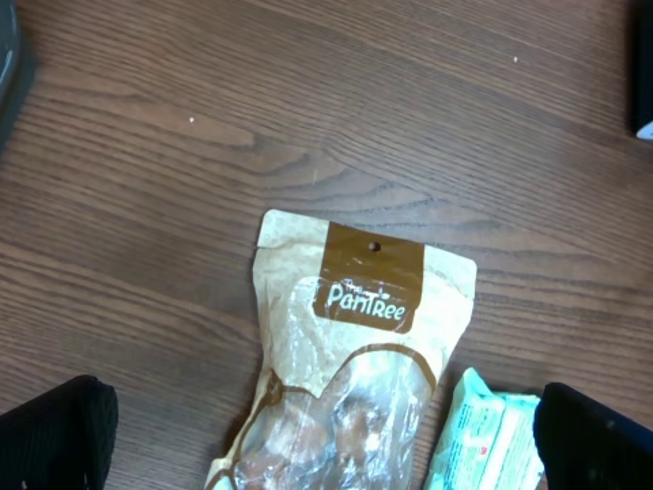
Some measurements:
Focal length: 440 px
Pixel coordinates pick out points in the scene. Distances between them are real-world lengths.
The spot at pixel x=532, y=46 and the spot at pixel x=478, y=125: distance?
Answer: 0.076 m
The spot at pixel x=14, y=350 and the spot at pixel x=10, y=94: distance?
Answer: 0.162 m
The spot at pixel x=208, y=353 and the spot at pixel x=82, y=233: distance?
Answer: 0.115 m
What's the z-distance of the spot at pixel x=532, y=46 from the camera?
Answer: 0.332 m
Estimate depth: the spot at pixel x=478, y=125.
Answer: 0.324 m
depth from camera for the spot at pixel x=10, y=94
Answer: 0.266 m
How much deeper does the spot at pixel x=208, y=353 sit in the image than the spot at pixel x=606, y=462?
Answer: 0.222 m
